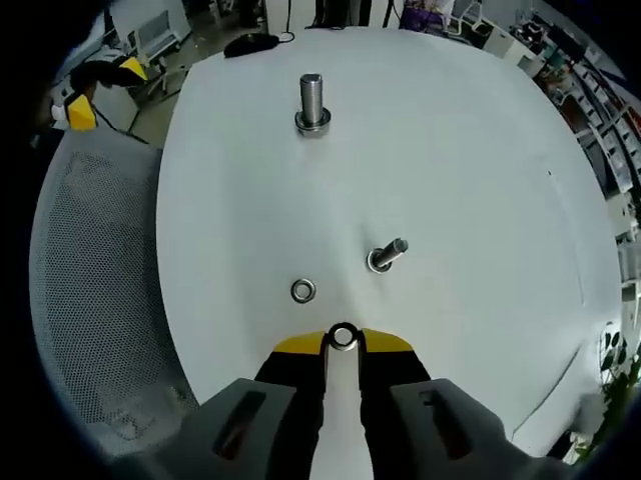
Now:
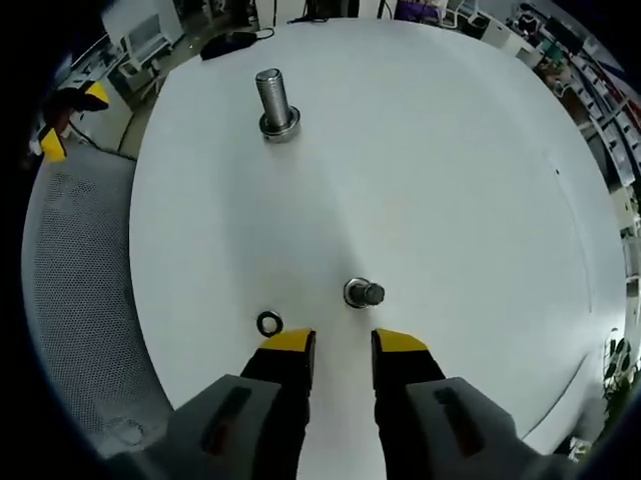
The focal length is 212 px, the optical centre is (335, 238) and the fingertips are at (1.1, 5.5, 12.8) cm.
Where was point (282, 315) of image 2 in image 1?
[314, 282]
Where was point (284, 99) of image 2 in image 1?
[320, 100]
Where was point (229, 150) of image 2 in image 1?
[263, 141]
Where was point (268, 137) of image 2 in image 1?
[302, 132]
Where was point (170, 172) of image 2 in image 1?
[202, 157]
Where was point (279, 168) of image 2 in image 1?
[310, 160]
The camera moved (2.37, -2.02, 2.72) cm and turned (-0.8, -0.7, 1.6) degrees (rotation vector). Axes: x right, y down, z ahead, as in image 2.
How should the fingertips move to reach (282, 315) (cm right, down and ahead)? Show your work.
In image 1: (314, 282)
Lens distortion: too large to triangulate
Depth by eye ≈ 13.6 cm
Right of the camera ≈ -3.7 cm
Down from the camera ≈ 5.3 cm
From the fingertips = (right, down, depth) - fingertips = (-3.7, 5.3, 13.6) - (1.1, 5.5, 12.8) = (-4.8, -0.2, 0.8) cm
Is that point where the fingertips would close? maybe
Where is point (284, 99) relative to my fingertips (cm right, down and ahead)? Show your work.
In image 1: (320, 100)
Lens distortion: too large to triangulate
Depth by eye ≈ 13.4 cm
Right of the camera ≈ -3.9 cm
Down from the camera ≈ -10.8 cm
From the fingertips = (right, down, depth) - fingertips = (-3.9, -10.8, 13.4) - (1.1, 5.5, 12.8) = (-5.0, -16.3, 0.6) cm
Is that point where the fingertips would close? no
